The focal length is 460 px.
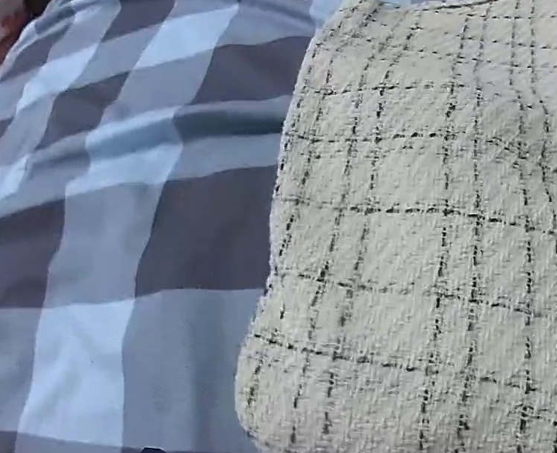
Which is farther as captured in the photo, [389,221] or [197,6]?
[197,6]

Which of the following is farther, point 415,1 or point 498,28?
point 415,1

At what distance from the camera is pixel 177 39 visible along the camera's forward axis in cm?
39.0

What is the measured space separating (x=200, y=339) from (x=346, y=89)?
0.515 feet

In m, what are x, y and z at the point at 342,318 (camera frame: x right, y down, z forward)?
(0.026, 0.037, 0.184)

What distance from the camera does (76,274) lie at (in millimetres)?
269

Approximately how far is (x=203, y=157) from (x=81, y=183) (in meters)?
0.10

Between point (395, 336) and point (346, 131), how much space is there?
0.376 feet

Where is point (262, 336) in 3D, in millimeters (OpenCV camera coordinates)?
(-7, 46, 192)

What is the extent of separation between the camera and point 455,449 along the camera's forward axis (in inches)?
5.84

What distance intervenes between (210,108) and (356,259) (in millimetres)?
164

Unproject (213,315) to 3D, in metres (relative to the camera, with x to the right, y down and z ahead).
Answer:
(-0.033, 0.043, 0.225)

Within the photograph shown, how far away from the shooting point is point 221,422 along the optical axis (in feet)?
0.64

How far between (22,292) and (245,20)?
27.4 centimetres

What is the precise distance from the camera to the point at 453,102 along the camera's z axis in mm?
236

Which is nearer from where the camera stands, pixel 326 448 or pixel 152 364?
pixel 326 448

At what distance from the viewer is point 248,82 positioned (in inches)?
12.61

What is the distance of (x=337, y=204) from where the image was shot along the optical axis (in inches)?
8.48

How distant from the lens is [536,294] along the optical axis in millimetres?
167

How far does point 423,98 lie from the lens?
0.795ft

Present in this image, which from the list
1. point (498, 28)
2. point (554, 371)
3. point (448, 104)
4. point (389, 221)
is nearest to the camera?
point (554, 371)

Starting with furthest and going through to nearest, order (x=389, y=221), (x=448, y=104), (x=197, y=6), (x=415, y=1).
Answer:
(x=197, y=6) → (x=415, y=1) → (x=448, y=104) → (x=389, y=221)

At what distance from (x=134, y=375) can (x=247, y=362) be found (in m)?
0.07
